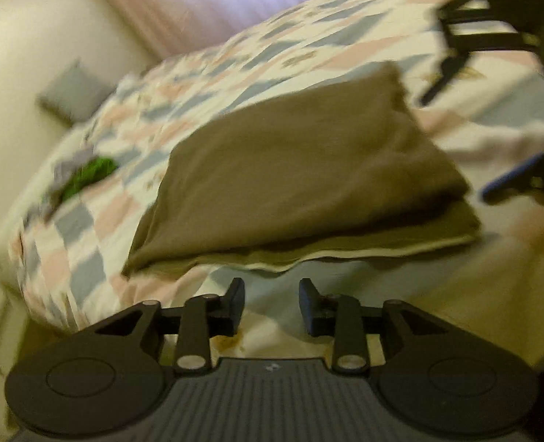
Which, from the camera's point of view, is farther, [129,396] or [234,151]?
[234,151]

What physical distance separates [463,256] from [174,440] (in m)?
0.18

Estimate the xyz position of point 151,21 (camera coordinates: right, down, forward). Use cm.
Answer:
(-97.3, -159.8, 158.5)

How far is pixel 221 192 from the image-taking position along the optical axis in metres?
0.29

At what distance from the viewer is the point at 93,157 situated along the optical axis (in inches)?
26.42

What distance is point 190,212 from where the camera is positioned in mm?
314

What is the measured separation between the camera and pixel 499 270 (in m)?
0.13

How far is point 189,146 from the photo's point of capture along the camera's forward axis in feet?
1.24

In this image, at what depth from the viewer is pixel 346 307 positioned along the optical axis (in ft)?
0.30

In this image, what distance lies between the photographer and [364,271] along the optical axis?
0.18m

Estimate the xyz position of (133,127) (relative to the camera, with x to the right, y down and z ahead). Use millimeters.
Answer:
(-522, -353, 893)

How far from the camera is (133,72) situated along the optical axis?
1.72 m

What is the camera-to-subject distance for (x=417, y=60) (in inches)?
11.37

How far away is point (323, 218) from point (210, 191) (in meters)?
0.16

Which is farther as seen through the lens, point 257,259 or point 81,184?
point 81,184

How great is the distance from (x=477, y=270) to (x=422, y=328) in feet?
0.35

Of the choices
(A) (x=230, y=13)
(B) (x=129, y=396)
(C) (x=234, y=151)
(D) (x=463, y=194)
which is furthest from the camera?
(A) (x=230, y=13)

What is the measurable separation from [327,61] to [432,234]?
403 mm

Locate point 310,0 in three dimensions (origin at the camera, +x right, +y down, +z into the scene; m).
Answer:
(0.186, -1.088, 1.010)

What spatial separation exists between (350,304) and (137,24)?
2.51 meters

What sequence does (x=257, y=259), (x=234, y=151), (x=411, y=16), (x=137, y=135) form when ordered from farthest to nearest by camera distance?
(x=137, y=135), (x=411, y=16), (x=234, y=151), (x=257, y=259)

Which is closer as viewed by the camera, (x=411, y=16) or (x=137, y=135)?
(x=411, y=16)

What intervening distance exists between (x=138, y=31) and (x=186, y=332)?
250.5 cm
